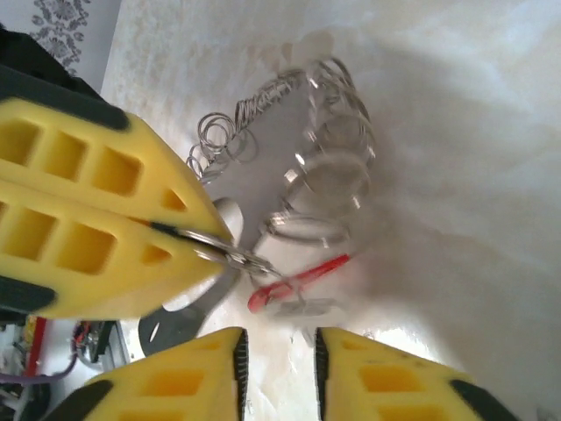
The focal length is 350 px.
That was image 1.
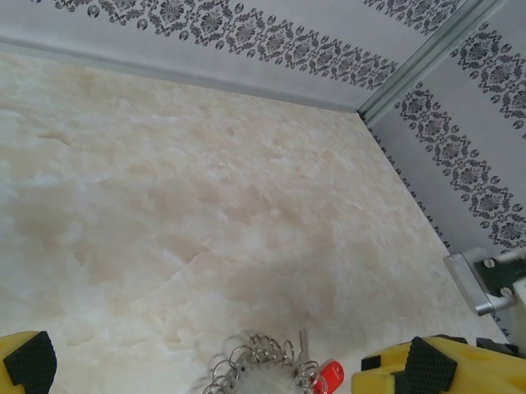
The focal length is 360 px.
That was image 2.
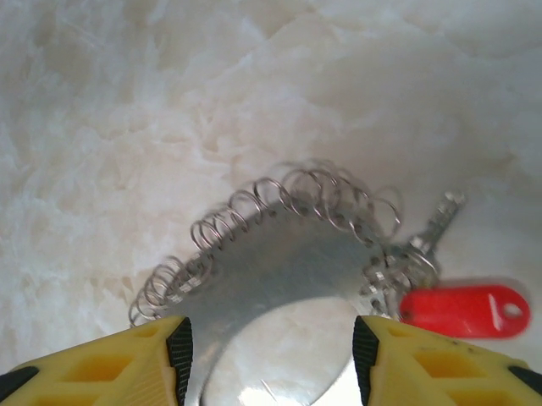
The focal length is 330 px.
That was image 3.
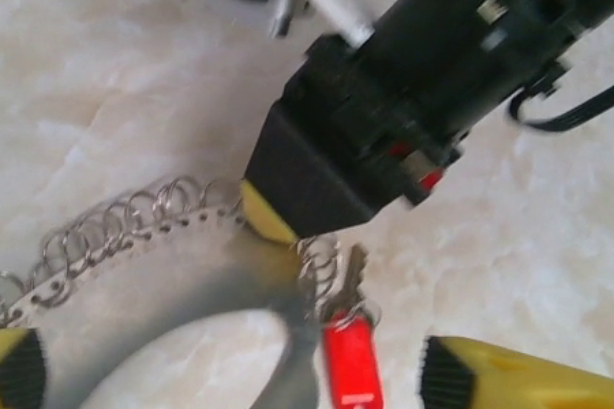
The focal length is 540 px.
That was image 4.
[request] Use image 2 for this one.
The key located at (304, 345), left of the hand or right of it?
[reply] right
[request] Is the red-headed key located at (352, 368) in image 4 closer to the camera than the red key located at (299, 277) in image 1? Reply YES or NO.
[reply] NO.
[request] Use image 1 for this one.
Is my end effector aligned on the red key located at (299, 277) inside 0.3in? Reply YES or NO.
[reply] NO.
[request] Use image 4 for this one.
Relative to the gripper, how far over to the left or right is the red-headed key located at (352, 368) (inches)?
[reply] right 2.1
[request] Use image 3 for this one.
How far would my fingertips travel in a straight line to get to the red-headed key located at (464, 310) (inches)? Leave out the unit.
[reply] 3.6
